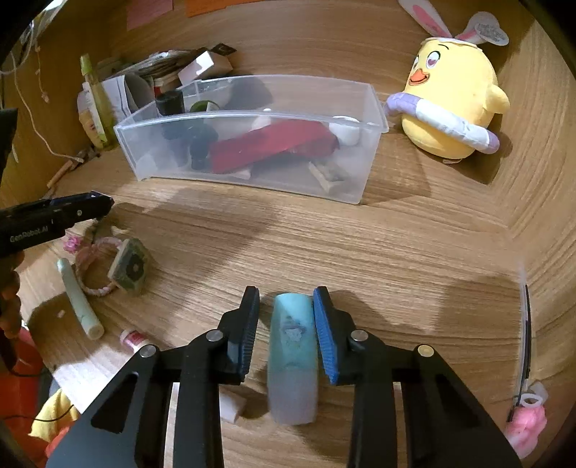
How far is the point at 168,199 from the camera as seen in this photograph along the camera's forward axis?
0.20 meters

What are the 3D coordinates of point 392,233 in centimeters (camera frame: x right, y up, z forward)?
(8.4, 0.4, 15.9)

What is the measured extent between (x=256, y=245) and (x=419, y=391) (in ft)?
0.44

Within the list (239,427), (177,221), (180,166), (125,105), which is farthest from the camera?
(125,105)

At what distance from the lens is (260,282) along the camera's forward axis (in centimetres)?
13.9

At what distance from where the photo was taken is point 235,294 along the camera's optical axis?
134mm

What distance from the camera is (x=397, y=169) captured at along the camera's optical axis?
215 mm

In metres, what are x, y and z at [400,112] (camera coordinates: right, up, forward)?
(0.138, 0.151, 0.207)

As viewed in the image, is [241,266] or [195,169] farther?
[195,169]

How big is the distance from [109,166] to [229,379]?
374mm

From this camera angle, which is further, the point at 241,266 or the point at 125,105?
the point at 125,105

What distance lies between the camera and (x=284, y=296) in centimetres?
11.3

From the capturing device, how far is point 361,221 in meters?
0.17

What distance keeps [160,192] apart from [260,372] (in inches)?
7.79

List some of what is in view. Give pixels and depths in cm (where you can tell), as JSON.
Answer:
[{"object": "yellow chick plush", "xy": [452, 97]}, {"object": "red container", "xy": [274, 146], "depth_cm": 15.5}, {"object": "turquoise tube", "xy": [293, 355], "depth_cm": 9.3}, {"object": "clear plastic bin", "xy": [252, 180]}, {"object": "dark bottle", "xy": [171, 104], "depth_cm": 14.7}, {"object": "pink braided ring", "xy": [95, 268]}]

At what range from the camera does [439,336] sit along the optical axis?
0.348 ft

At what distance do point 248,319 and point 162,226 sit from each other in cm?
13.5

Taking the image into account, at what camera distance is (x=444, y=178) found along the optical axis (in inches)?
8.21
